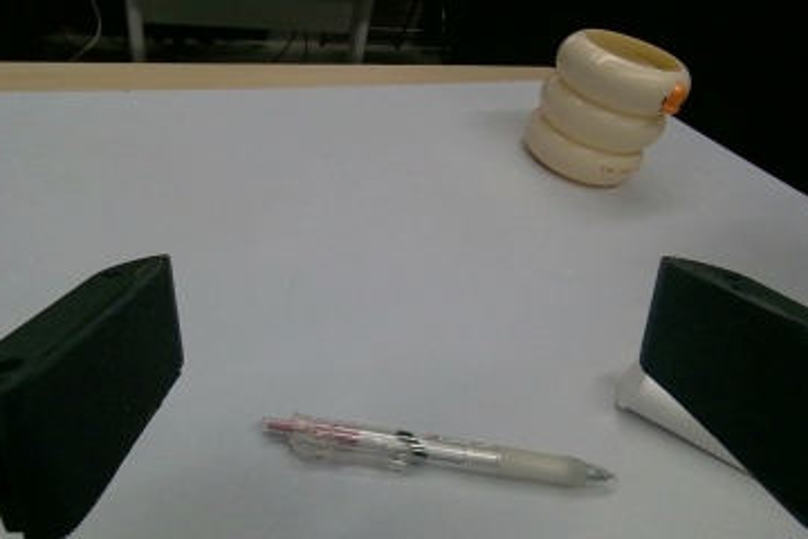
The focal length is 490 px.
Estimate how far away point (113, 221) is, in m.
0.266
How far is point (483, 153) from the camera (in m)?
0.416
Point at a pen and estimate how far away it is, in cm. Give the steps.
Position in the image: (322, 439)
Endpoints: (266, 430), (606, 482)
Apparent size = sqrt((606 - 266)^2 + (482 - 430)^2) = 344 px
Actual size: about 14.6 cm
Depth = focal length * actual size / apparent size = 490 * 14.6 / 344 = 20.8 cm
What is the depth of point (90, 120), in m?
0.333
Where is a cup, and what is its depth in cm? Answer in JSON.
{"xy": [616, 88], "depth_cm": 35.4}
